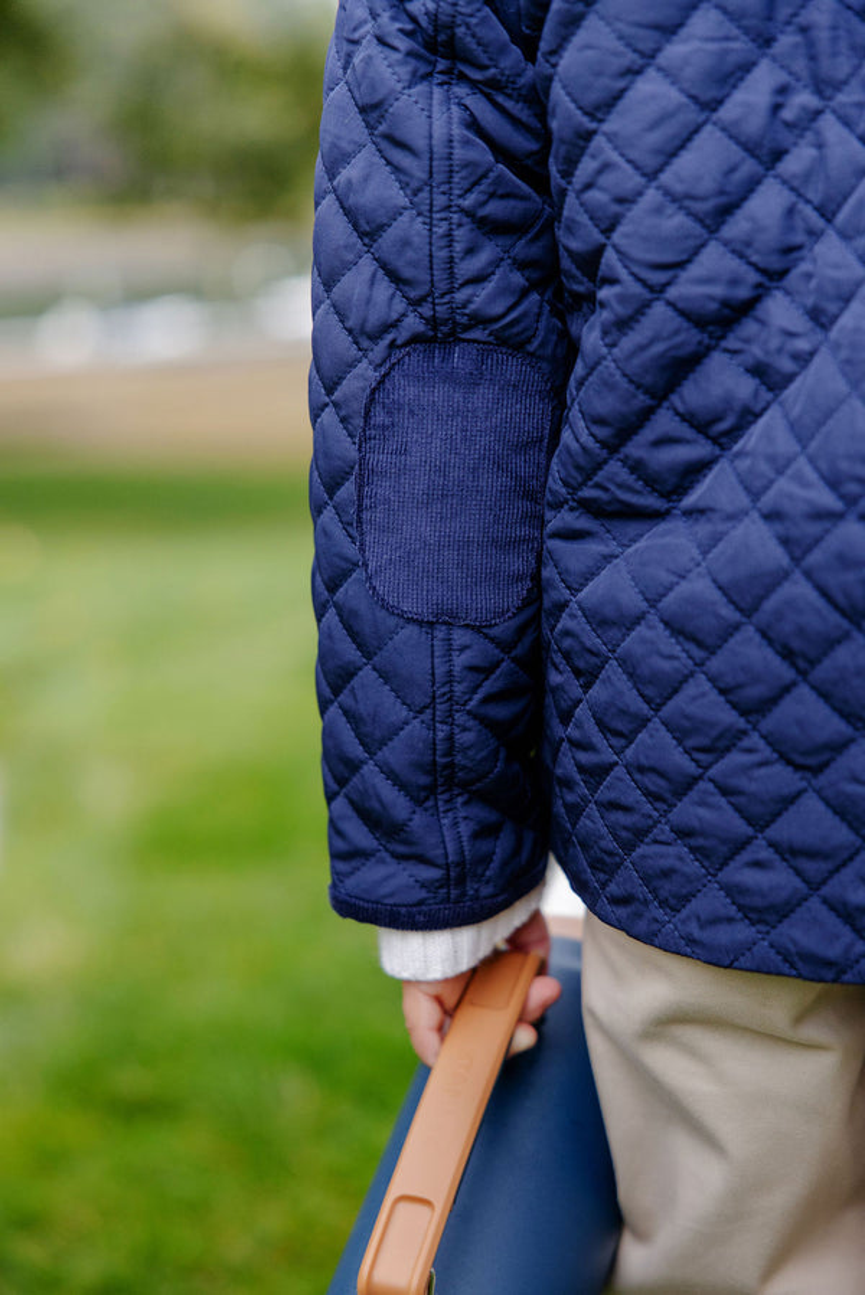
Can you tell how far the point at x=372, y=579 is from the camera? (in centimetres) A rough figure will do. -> around 84 centimetres
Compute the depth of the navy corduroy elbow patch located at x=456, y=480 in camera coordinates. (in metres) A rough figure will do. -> around 0.83 metres
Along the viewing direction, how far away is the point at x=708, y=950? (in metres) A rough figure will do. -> around 0.79 metres
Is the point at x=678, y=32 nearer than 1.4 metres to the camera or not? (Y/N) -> Y
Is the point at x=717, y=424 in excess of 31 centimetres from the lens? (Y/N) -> Y
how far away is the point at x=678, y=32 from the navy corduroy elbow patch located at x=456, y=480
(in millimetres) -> around 204 millimetres
